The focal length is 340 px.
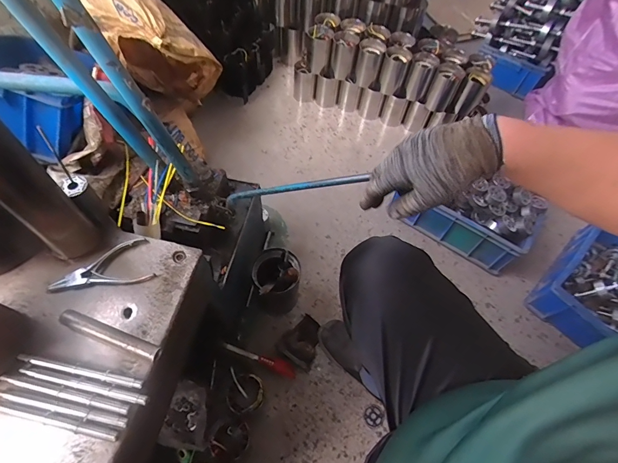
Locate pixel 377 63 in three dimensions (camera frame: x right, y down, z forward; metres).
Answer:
(0.240, -0.591, 1.207)

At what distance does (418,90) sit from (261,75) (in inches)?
24.69

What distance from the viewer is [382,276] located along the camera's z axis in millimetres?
464

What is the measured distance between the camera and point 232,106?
1329 millimetres

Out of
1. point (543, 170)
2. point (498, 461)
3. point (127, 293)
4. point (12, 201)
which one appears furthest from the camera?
point (127, 293)

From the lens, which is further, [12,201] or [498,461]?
[12,201]

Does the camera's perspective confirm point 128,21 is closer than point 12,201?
No

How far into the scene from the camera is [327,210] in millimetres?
1099

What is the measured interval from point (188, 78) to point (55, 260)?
2.358ft

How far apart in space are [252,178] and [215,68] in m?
0.354

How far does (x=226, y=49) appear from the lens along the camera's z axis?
127.0 cm

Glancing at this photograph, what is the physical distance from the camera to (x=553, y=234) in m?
1.109

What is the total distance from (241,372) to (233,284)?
218mm

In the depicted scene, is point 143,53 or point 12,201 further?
point 143,53

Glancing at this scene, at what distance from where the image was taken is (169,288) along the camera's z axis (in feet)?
1.642

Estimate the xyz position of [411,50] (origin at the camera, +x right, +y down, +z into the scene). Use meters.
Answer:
(0.355, -0.627, 1.194)

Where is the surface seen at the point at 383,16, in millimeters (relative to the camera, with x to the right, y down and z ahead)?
(282, -811, 1296)

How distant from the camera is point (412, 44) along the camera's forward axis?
1.218 meters

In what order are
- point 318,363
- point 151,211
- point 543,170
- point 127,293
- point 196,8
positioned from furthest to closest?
point 196,8, point 318,363, point 151,211, point 127,293, point 543,170

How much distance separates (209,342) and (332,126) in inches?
35.68

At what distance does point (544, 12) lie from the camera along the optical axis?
1261 millimetres

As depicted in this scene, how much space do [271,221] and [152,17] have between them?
60.4 cm

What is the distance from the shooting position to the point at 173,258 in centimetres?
52.5
